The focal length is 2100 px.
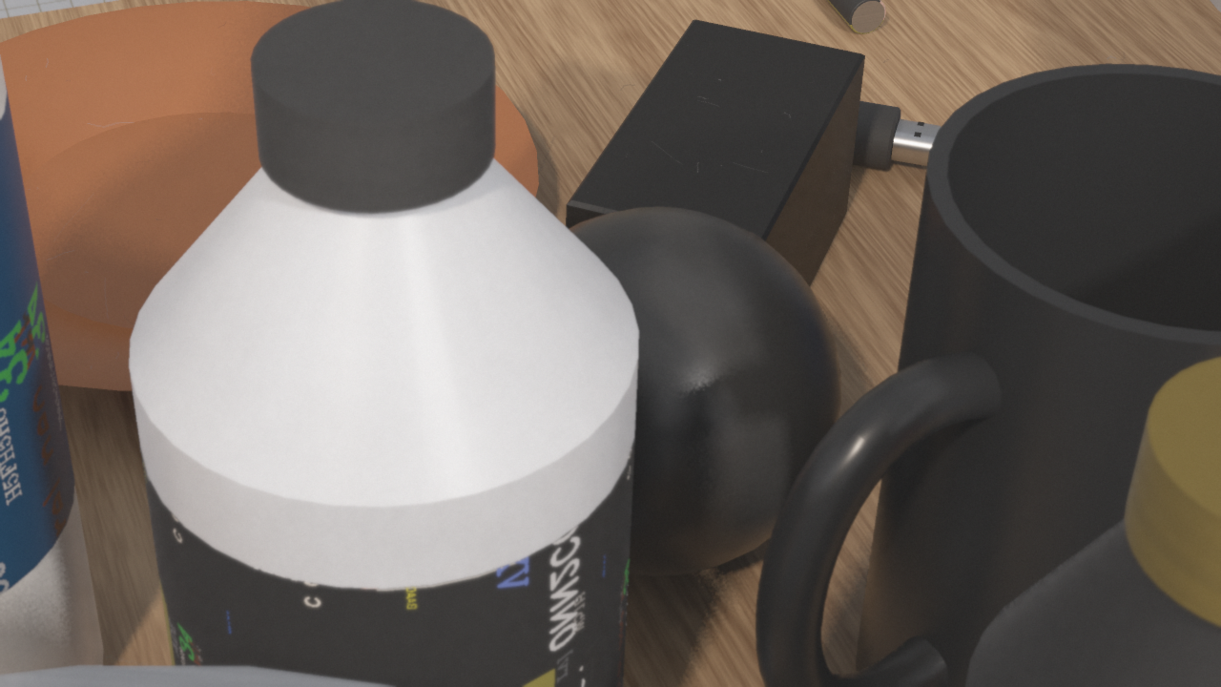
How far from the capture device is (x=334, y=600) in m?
0.27

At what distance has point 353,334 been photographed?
0.26 meters

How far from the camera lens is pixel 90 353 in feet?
1.37

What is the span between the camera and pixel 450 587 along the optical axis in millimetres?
270

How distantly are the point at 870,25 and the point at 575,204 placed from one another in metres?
0.17

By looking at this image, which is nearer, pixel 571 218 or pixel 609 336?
pixel 609 336

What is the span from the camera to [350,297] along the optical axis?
258mm

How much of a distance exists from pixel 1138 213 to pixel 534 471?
0.14 meters

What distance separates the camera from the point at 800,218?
0.43 m

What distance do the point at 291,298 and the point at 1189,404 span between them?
0.357ft

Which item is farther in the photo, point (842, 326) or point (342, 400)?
point (842, 326)

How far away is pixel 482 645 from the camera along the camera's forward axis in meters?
0.28

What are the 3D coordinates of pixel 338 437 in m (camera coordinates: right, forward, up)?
(-0.034, 0.259, -0.012)

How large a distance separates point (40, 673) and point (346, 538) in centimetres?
5.5

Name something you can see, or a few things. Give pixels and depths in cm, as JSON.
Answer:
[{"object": "bottle", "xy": [388, 386], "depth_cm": 25.9}]

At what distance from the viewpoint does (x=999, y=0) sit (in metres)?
0.57

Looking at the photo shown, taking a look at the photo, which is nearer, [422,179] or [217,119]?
[422,179]

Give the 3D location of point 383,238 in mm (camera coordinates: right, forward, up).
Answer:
(-28, 258, 13)
